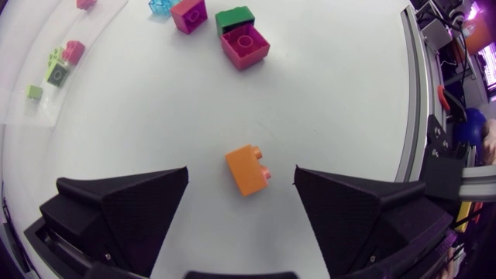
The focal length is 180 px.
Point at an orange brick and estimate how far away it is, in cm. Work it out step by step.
Location: (248, 170)
Opposite edges: (239, 148), (258, 191)
Apparent span = √((258 − 239)² + (191 − 148)²) = 47 px
Physical span ≈ 3.2 cm
Depth = focal length × physical span / apparent span = 180 × 3.2 / 47 = 12.3 cm
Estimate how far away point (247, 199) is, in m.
0.141
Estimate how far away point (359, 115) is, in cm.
15.5
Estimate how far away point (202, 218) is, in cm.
13.7
